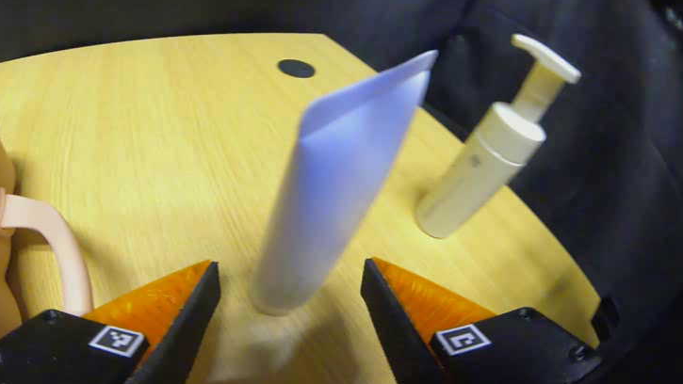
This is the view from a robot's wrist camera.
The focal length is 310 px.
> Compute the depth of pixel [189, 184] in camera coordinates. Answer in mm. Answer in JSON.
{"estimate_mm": 202}
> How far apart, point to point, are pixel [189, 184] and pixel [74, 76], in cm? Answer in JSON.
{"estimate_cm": 23}
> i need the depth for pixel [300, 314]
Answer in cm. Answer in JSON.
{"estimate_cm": 18}
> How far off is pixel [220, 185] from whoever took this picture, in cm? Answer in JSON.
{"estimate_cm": 21}
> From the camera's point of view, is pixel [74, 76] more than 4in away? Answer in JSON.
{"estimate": true}
